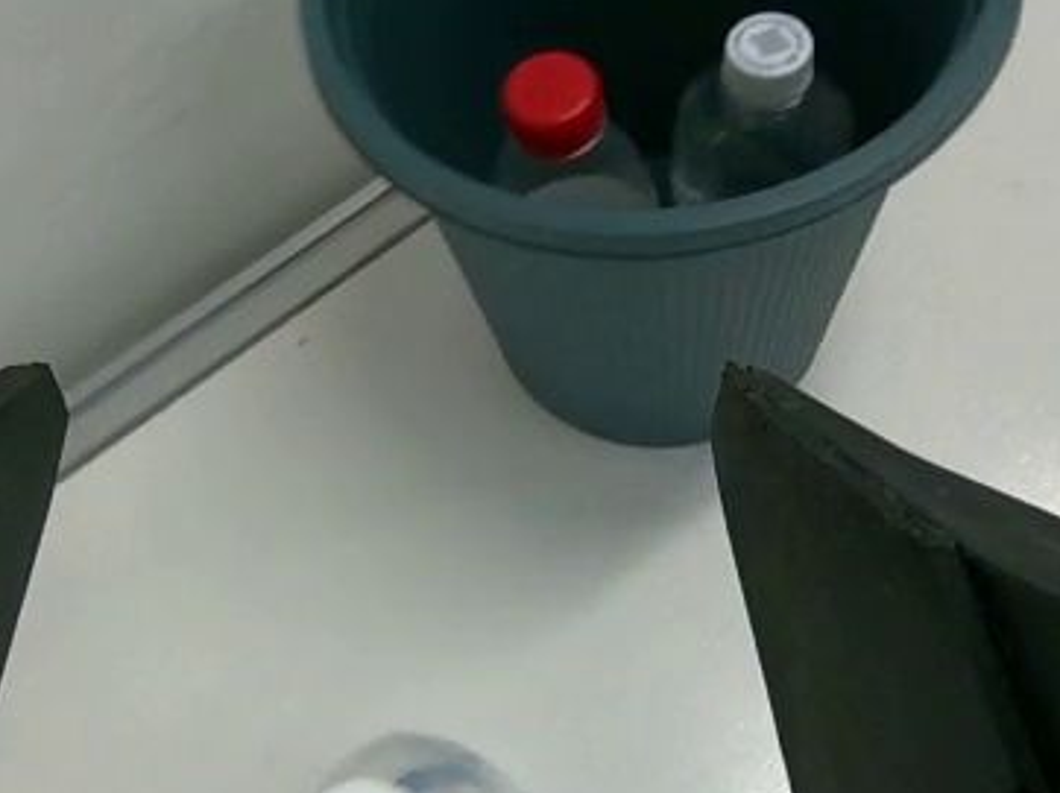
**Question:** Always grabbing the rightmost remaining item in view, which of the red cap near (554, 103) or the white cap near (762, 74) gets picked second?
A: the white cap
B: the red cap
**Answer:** B

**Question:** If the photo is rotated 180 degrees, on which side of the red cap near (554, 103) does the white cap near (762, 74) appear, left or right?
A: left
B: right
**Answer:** A

